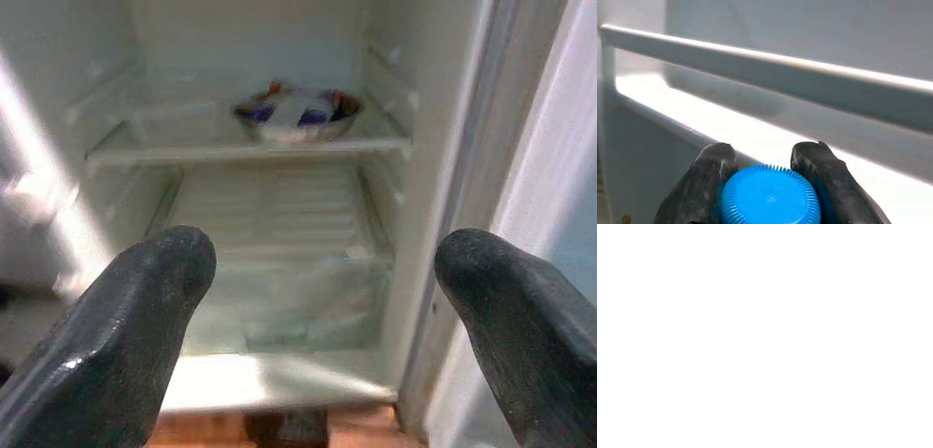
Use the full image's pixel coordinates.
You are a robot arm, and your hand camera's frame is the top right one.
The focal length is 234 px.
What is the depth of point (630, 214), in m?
0.273
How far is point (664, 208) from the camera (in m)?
0.061
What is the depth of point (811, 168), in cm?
7.6
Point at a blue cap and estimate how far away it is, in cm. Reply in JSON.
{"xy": [769, 215], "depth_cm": 6.3}
